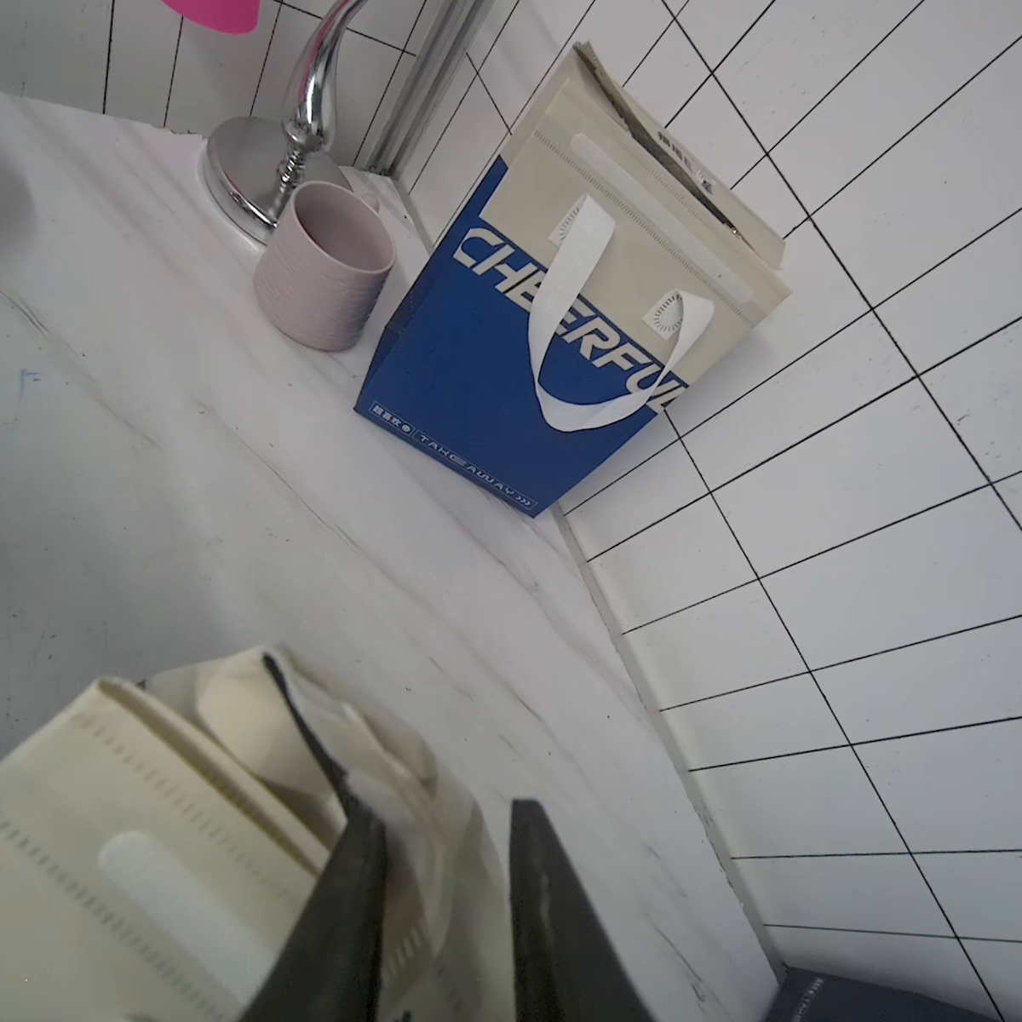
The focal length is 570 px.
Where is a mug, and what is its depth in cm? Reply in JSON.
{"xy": [325, 271], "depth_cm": 44.2}
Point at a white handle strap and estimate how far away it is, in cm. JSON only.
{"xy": [569, 416], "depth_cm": 44.5}
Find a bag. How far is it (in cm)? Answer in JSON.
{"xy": [586, 289], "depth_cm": 38.5}
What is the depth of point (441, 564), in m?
0.481
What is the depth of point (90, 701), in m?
0.104
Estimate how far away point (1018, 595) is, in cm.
36.7
